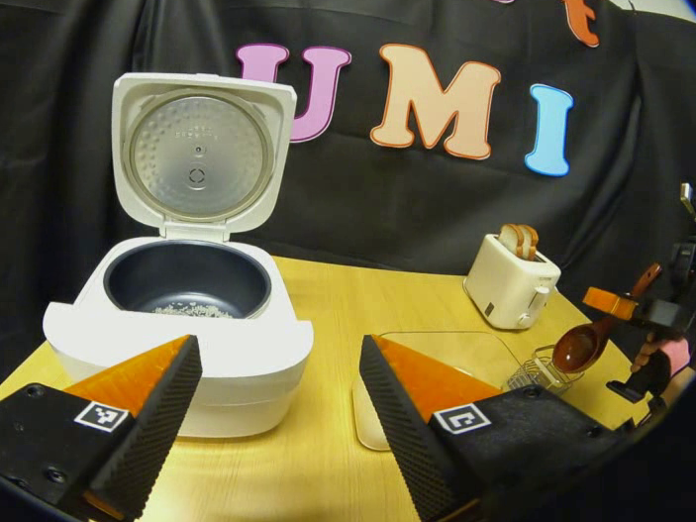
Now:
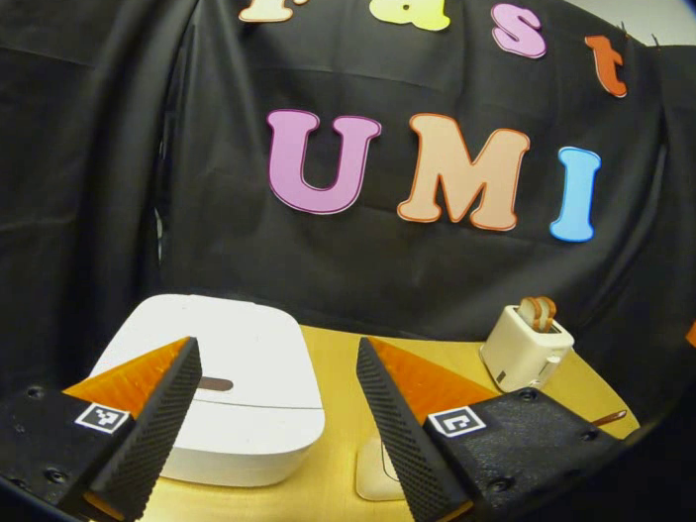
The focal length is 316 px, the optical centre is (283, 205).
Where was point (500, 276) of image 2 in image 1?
[478, 205]
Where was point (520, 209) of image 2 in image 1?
[494, 139]
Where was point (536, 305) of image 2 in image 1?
[517, 232]
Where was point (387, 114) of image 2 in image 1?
[357, 45]
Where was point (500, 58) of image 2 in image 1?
[470, 0]
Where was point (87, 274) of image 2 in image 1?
[61, 220]
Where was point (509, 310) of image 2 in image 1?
[490, 238]
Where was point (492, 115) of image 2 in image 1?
[462, 49]
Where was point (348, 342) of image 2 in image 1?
[326, 273]
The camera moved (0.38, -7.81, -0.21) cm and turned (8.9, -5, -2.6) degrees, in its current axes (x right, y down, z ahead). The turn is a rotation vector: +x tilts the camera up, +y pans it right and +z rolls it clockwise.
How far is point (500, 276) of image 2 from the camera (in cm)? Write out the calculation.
Match in image 1: (478, 205)
Lens distortion: too large to triangulate
Depth by eye ≈ 71.6 cm
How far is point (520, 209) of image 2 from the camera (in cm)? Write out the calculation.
Match in image 1: (494, 139)
Lens distortion: too large to triangulate
Depth by eye ≈ 69.8 cm
